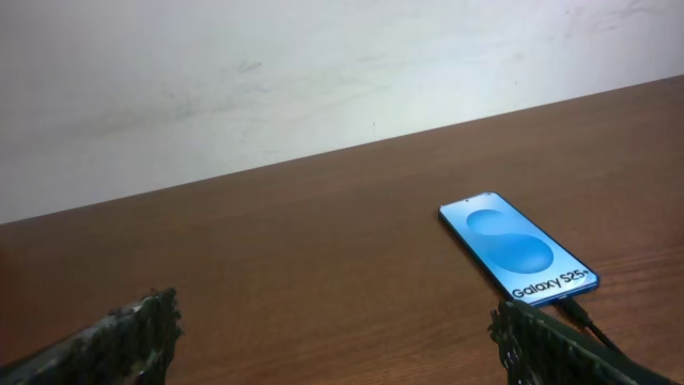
Which of these two is further from the camera: the spot at 378,272, the spot at 37,76?
(A) the spot at 37,76 (B) the spot at 378,272
A
Pick the farther one: the spot at 114,179 or the spot at 34,304.
(A) the spot at 34,304 (B) the spot at 114,179
B
Compute the norm of the vector from the spot at 34,304 to the spot at 214,156.
(A) 31.5 centimetres (B) 7.9 centimetres (C) 15.7 centimetres (D) 63.1 centimetres
A
From where the camera stands, is the spot at 558,261 or the spot at 214,156 closer?
(A) the spot at 558,261 (B) the spot at 214,156
A
